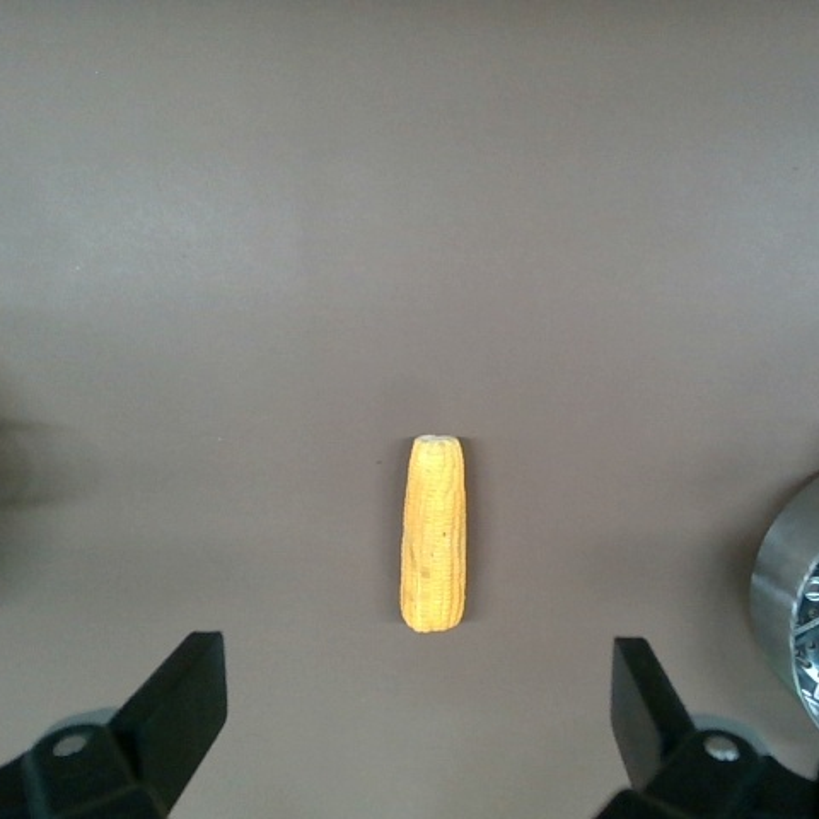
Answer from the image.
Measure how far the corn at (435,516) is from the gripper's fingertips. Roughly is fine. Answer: roughly 34 cm
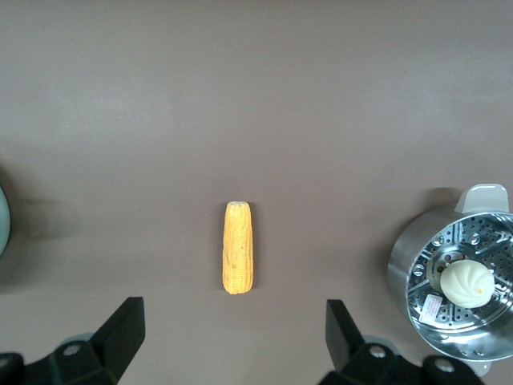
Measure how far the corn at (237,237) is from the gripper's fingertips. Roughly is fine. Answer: roughly 34 cm
